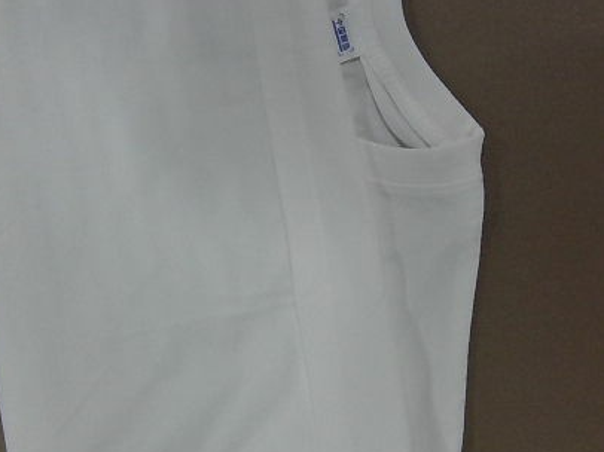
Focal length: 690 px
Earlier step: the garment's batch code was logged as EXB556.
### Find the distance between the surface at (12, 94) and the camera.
~46.7cm

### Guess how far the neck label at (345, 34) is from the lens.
~39.6cm

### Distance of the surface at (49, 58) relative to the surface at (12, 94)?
~3.8cm

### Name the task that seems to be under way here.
Handling or folding a garment

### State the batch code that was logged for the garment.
EXB556

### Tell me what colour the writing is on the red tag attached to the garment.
The tag isn't red; it is white with blue markings.

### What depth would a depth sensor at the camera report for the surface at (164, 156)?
~43.3cm

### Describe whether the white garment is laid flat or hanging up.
Laid flat

